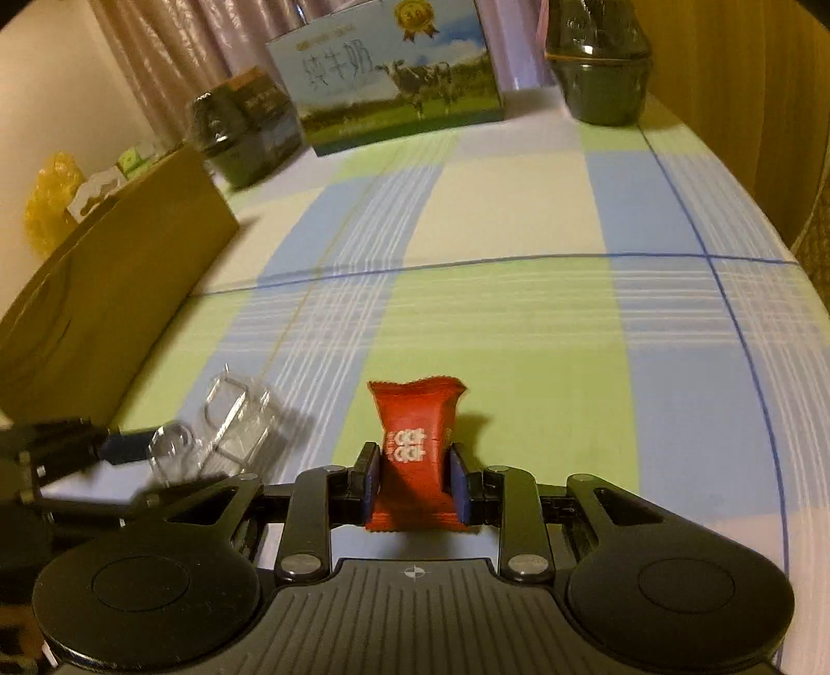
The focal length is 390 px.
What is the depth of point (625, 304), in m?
0.198
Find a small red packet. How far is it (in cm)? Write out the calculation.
Pixel: (416, 413)
Endpoints: (415, 381), (415, 528)
Span in the image = 528 - 381 = 147 px
Actual span: about 5.4 cm
Depth = focal length * actual span / span in the image = 390 * 5.4 / 147 = 14.3 cm
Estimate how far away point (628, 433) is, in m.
0.154
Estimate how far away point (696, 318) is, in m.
0.177
